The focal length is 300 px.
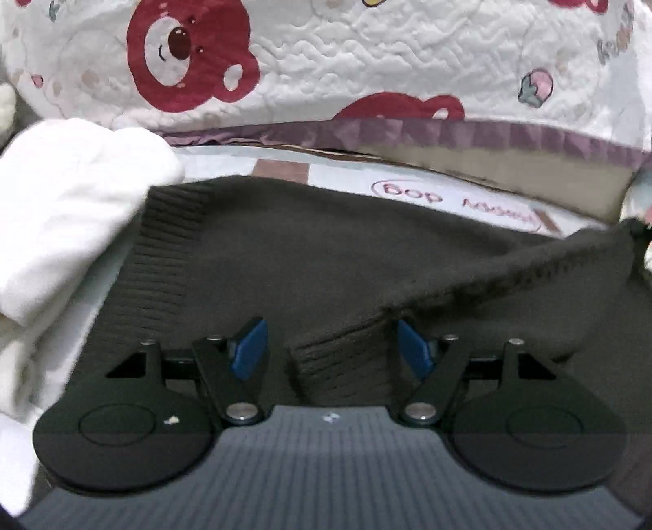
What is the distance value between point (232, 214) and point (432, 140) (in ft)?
1.052

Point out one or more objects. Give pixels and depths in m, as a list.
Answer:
- dark brown knit sweater (310, 261): 0.218 m

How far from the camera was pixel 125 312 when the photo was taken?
0.147m

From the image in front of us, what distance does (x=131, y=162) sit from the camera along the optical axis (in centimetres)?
22.3

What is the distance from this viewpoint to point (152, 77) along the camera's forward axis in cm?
34.7

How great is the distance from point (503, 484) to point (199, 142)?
0.464 metres

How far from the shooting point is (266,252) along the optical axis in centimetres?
21.7

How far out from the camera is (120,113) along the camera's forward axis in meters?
0.374

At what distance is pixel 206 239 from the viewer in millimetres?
214

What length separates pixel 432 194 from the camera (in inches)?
14.72

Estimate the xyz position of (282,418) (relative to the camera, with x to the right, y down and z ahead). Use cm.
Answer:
(-1.0, 3.7, 6.0)

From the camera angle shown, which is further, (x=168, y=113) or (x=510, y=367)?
(x=168, y=113)

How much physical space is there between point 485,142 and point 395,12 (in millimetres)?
237

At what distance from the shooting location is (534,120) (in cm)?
37.0

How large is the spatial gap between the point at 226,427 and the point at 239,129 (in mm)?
420

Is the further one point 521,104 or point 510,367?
point 521,104

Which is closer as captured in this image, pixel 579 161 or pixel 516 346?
pixel 516 346

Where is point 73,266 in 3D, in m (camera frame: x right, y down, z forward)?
(-0.167, 0.009, 0.146)
